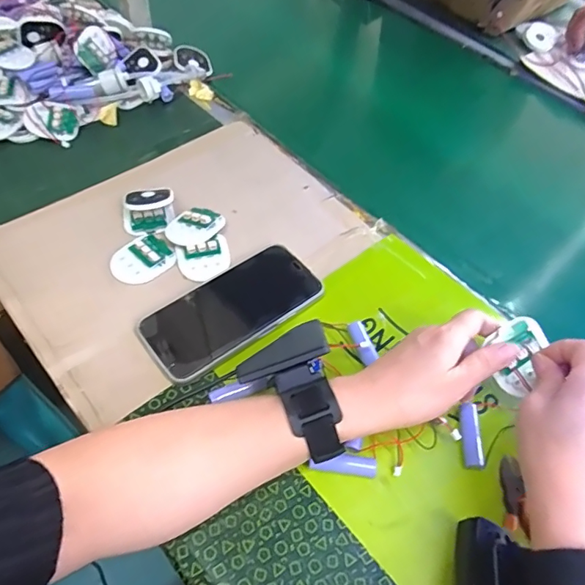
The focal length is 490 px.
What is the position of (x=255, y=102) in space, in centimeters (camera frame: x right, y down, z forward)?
(-8.6, -44.2, 114.4)

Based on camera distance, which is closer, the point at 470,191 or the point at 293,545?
the point at 293,545

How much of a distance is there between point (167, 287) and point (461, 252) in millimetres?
865

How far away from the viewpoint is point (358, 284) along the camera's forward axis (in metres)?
0.471

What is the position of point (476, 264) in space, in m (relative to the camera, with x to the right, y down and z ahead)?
(0.423, -0.065, 1.129)

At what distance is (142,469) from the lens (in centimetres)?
30.8

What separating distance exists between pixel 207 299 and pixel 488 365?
241 millimetres

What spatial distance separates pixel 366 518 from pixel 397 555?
3.1cm

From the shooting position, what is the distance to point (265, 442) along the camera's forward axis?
0.321 metres

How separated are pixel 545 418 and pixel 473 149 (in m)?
0.866

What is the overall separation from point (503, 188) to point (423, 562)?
0.894 m

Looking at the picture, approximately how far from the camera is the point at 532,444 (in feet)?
1.015

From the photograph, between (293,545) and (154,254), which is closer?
(293,545)

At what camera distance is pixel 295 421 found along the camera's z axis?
32.1 centimetres

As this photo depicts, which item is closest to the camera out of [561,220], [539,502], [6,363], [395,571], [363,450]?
[539,502]

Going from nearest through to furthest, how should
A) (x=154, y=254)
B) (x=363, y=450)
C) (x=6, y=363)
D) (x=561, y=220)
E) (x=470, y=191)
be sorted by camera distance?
(x=363, y=450) → (x=154, y=254) → (x=6, y=363) → (x=561, y=220) → (x=470, y=191)

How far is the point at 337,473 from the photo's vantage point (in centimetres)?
36.7

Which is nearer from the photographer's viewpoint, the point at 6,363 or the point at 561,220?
the point at 6,363

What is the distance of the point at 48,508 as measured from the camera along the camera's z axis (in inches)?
11.39

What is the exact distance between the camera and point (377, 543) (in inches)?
13.47

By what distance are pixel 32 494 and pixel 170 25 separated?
0.942 meters

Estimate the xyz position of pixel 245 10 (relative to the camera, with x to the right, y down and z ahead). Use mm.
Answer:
(-97, -579, 1007)

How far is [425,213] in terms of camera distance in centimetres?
117.7
